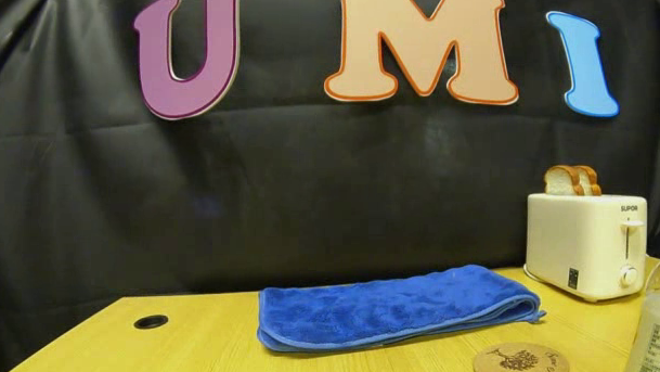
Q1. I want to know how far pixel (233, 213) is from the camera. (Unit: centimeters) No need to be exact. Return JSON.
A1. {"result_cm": 58}

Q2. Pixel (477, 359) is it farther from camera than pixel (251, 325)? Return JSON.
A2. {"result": false}

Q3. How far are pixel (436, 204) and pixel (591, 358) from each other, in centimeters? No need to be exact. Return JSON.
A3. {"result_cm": 38}

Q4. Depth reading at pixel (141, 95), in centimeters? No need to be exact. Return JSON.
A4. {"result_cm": 57}

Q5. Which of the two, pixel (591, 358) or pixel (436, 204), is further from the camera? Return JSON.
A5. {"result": "pixel (436, 204)"}

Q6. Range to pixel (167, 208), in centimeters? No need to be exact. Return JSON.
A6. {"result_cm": 58}

